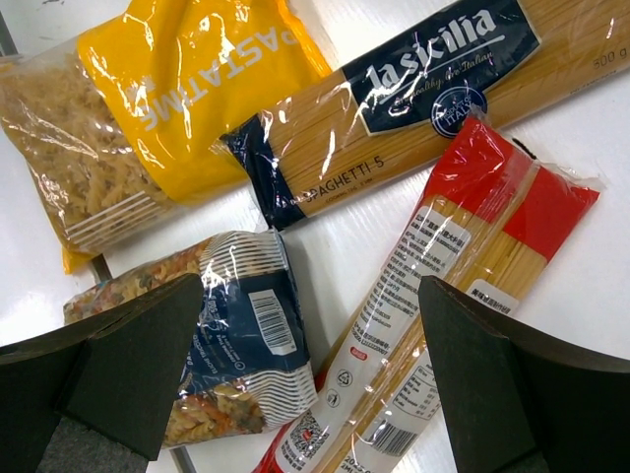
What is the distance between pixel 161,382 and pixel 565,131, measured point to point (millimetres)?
248 mm.
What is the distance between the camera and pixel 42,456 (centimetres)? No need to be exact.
7 cm.
